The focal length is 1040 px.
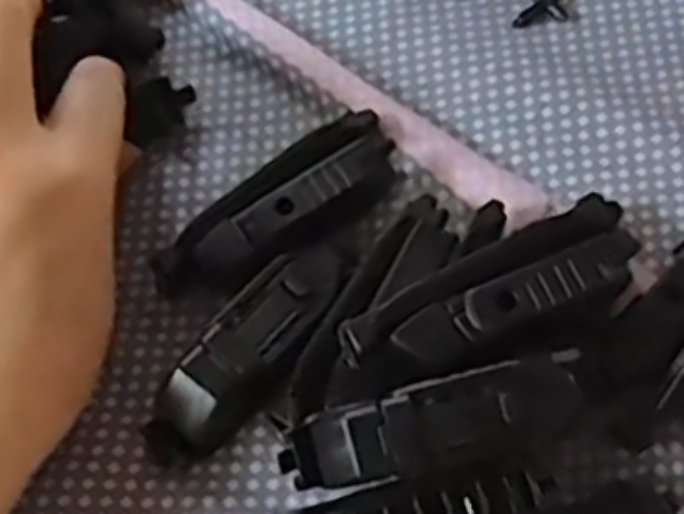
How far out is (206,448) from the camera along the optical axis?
0.27 metres

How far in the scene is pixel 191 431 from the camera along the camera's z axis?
269 mm

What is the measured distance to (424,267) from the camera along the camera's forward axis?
286 mm

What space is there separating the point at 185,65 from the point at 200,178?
4.2 centimetres

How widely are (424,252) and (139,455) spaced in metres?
0.10

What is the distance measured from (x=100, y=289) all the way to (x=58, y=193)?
2.7 cm

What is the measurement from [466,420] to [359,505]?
1.34 inches

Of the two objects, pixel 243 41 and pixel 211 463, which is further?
pixel 243 41

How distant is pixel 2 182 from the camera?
9.75 inches

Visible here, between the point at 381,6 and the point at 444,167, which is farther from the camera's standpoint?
the point at 381,6

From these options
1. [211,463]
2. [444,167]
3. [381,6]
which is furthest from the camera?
[381,6]

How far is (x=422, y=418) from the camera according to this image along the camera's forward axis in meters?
0.25

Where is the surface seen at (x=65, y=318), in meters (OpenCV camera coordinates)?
(-0.069, 0.015, 0.255)

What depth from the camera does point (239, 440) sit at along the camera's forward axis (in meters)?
0.28

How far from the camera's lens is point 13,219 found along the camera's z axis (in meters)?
0.25

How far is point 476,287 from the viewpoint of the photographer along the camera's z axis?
0.26m

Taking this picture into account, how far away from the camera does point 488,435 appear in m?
0.25

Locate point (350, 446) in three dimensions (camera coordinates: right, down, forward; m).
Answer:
(0.002, 0.045, 0.248)

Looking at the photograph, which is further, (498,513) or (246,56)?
(246,56)

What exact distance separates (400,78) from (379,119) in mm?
24

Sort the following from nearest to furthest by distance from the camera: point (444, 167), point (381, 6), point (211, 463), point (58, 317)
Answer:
point (58, 317) → point (211, 463) → point (444, 167) → point (381, 6)

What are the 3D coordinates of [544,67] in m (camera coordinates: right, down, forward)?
(0.064, -0.060, 0.336)

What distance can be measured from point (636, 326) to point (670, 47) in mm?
109
